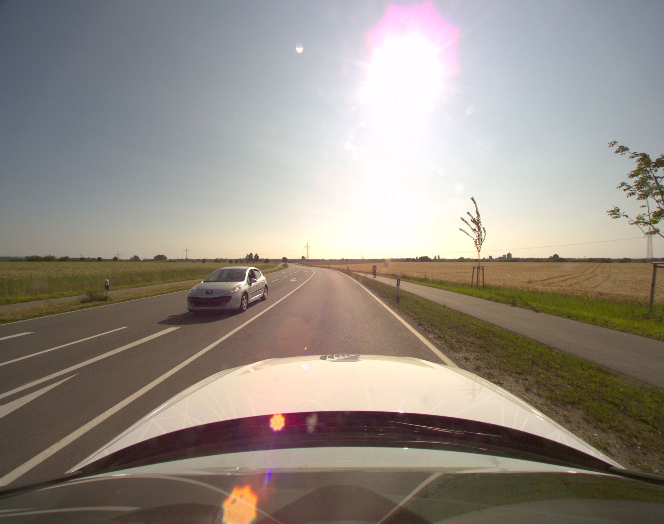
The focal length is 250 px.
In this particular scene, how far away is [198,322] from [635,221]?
14182mm

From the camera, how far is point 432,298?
1221cm

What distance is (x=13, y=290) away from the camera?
13.6 metres

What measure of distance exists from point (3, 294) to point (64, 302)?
591cm

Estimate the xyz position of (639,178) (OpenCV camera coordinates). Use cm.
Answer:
(927, -248, 760)

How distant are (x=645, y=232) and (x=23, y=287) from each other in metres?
28.7

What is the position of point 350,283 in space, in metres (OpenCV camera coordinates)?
(0.97, 1.62, 17.72)

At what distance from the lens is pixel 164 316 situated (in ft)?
25.4

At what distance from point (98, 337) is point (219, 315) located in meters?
2.68

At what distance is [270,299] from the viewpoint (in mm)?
10695

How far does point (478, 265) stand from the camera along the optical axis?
57.2 ft

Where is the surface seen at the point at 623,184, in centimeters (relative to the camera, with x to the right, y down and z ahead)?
(988, -259, 856)

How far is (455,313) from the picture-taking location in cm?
771

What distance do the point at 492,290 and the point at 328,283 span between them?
10622 millimetres

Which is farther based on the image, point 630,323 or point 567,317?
point 567,317

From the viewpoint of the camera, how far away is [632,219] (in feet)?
27.5

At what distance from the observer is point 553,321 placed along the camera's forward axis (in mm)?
7430

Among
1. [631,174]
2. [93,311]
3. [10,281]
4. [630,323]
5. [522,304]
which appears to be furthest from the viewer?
[10,281]

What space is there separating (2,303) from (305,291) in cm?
1413

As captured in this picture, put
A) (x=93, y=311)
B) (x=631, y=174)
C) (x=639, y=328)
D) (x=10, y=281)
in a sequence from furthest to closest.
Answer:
(x=10, y=281) > (x=93, y=311) > (x=631, y=174) > (x=639, y=328)

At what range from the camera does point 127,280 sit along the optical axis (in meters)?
20.5

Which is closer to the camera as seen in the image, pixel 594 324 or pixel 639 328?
pixel 639 328

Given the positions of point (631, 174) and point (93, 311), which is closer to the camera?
point (631, 174)
